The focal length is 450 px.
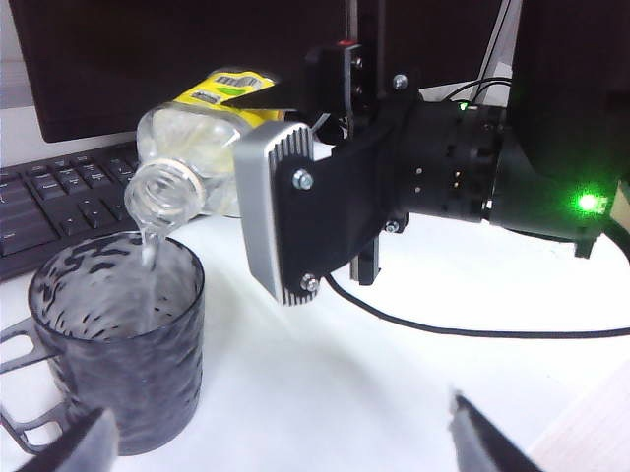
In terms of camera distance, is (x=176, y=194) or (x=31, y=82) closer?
(x=176, y=194)

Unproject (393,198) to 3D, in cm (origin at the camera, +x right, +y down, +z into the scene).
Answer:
(3.3, -1.9, 21.2)

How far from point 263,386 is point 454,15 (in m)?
0.451

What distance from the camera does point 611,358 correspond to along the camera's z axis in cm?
34.9

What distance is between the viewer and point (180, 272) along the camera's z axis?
0.777 ft

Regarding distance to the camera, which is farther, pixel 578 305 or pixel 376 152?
pixel 578 305

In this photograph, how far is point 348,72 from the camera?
0.648 feet

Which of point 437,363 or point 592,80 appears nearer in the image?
point 592,80

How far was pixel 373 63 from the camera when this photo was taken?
20.0cm

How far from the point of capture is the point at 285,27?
393mm

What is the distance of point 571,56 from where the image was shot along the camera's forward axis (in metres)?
0.152

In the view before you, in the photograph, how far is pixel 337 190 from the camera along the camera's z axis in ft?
0.556

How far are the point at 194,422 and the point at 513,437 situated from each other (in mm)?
196

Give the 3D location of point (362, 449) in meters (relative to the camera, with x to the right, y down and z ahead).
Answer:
(0.023, 0.124, 0.260)

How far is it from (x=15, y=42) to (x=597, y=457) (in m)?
0.524

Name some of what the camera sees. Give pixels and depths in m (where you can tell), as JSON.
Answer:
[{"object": "water", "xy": [148, 251]}, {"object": "bottle", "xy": [196, 123], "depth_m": 0.218}, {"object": "cup", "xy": [119, 344], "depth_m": 0.181}]

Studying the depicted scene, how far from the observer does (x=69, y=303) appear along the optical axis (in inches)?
8.91

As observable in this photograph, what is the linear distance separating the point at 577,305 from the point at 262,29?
14.28 inches
